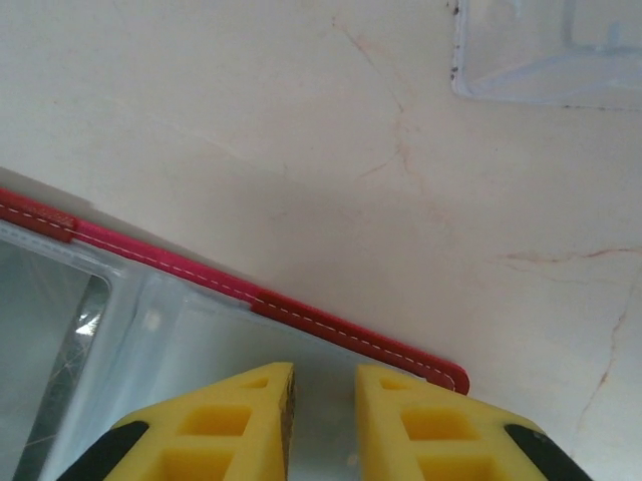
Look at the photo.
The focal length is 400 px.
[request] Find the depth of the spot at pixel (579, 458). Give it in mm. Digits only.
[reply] 107
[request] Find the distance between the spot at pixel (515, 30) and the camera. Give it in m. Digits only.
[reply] 0.091
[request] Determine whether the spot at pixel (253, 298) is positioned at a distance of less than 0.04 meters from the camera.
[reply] no
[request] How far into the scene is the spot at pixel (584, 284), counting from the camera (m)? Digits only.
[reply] 0.101
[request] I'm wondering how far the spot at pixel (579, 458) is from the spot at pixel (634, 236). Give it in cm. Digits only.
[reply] 6.2
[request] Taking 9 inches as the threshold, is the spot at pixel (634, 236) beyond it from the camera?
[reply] no
